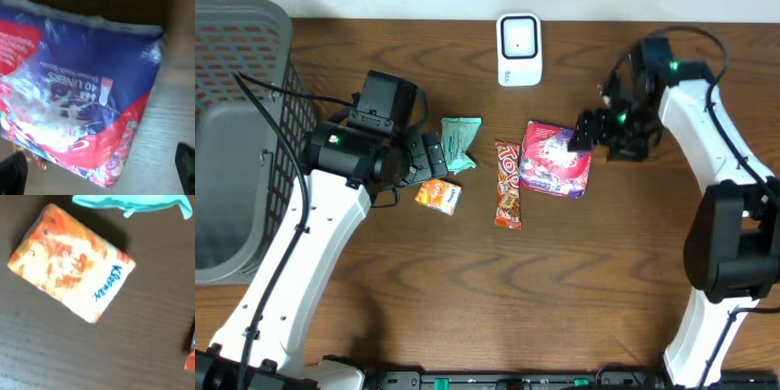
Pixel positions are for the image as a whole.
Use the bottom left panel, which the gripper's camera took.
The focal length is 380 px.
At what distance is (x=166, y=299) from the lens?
312mm

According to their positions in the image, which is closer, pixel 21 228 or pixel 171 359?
pixel 21 228

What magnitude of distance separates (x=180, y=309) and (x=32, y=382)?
130 mm

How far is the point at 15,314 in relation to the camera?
0.285 m

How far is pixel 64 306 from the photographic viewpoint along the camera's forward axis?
0.961ft

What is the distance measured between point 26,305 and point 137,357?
9.9 centimetres

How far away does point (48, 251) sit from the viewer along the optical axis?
0.251 meters

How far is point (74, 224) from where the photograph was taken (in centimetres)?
25.3

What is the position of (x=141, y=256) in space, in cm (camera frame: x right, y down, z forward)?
(3.3, -2.9, 30.0)

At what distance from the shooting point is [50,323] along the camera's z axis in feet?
0.961

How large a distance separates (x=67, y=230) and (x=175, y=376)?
156 mm

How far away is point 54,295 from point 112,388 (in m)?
0.099

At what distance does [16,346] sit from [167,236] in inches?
5.66

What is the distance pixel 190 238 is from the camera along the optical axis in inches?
12.09

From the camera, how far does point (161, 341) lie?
318 mm

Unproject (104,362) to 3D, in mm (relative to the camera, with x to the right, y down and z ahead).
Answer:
(4, 54, 309)

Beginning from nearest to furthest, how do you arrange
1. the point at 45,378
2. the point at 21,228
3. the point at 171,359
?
1. the point at 21,228
2. the point at 45,378
3. the point at 171,359

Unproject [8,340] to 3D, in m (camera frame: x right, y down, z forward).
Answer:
(-0.068, 0.036, 0.287)

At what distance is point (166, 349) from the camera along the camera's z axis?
320 millimetres

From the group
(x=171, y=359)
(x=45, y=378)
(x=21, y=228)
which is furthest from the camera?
(x=171, y=359)

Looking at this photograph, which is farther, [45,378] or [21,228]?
[45,378]

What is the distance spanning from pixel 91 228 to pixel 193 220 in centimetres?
8.1
